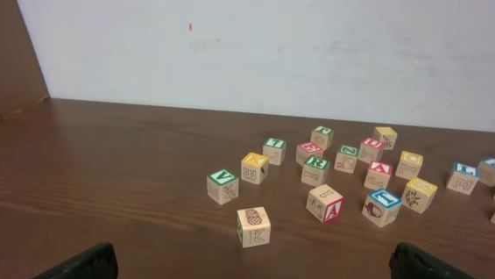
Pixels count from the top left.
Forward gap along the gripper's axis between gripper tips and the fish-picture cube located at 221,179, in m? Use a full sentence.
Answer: Along where the gripper points, the separation between its tips and the fish-picture cube located at 221,179 is 0.240 metres.
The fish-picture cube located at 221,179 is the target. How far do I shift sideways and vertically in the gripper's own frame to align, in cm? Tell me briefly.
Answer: Move the gripper 3.8 centimetres left and 10.9 centimetres down.
